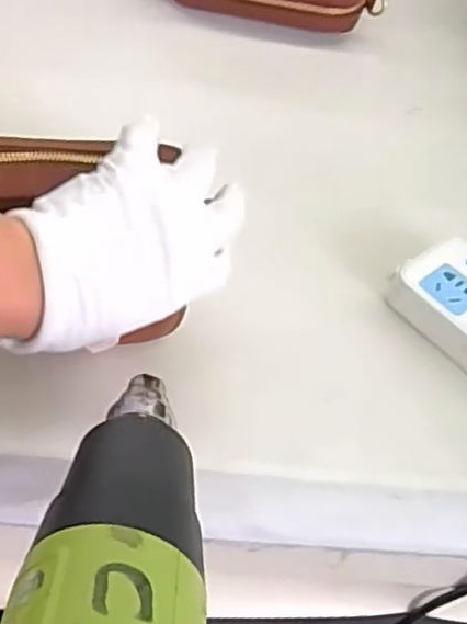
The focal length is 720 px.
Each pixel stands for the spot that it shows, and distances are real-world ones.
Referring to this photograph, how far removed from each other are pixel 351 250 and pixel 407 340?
0.080 m

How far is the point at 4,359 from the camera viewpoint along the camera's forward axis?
423 millimetres

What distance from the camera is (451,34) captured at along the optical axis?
77.3 centimetres

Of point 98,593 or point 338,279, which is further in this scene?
point 338,279

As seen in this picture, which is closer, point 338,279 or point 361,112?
point 338,279

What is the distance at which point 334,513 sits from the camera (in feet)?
1.381

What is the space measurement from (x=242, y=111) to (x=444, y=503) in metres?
0.344

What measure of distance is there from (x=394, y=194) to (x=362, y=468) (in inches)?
9.70

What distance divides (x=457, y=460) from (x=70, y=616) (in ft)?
0.986

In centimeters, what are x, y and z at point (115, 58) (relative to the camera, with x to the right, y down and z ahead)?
(-10.8, -23.1, 63.9)

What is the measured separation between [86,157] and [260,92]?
0.308 metres

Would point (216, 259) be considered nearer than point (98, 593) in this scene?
No

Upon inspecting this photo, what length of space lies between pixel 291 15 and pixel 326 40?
43 millimetres

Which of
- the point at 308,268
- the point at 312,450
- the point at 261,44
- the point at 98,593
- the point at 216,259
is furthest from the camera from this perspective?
the point at 261,44

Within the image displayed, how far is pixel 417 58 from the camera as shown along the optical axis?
0.728 m

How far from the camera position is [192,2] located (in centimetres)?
69.6

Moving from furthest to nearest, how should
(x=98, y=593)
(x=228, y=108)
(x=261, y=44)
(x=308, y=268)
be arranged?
(x=261, y=44) → (x=228, y=108) → (x=308, y=268) → (x=98, y=593)

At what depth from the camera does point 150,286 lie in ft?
1.192

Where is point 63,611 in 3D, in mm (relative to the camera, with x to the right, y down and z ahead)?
(-54, 95, 221)

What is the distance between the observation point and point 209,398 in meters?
0.442

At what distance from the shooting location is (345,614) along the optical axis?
0.513 m

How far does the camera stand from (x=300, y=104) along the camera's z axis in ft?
2.097

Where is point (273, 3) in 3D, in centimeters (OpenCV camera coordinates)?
(3.5, -29.3, 69.2)
